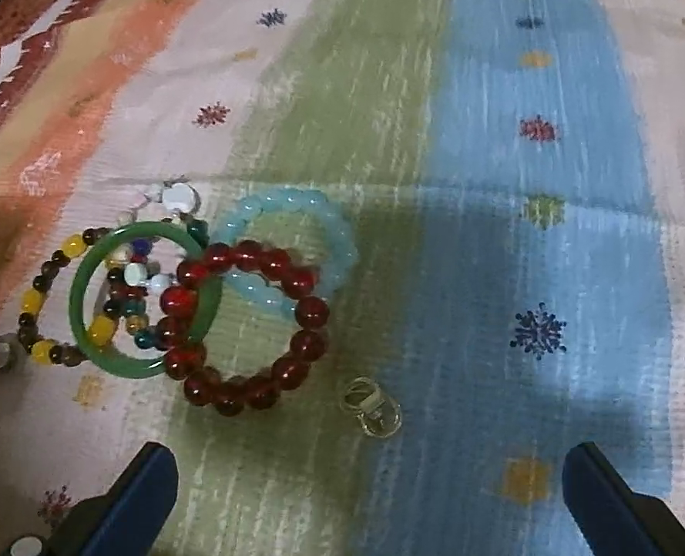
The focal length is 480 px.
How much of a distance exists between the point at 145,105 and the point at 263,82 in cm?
8.9

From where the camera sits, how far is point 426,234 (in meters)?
0.21

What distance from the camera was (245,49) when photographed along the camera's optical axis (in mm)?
309

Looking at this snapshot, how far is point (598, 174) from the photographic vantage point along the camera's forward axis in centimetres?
20.8

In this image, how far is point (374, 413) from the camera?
173mm

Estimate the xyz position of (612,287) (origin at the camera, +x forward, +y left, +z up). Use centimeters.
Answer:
(17.8, -11.5, -0.2)

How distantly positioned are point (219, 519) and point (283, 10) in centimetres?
34.8

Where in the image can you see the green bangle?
(146, 300)

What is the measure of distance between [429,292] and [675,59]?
259 millimetres

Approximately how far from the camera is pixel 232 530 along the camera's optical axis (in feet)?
0.52

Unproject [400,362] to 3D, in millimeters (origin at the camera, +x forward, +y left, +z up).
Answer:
(181, -22, -33)

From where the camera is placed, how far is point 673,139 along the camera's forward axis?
8.31 inches

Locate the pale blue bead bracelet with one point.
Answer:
[290,250]

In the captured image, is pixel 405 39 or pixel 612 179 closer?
pixel 612 179

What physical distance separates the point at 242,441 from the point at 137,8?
0.44m

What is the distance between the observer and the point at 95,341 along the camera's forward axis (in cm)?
20.3

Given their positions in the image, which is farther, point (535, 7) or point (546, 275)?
point (535, 7)

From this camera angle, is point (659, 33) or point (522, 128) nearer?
point (522, 128)

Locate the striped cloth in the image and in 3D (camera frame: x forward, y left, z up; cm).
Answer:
[528,144], at (22.4, -9.4, 7.0)

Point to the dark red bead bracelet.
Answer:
[250, 331]

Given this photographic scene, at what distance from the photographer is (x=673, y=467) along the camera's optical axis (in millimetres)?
137
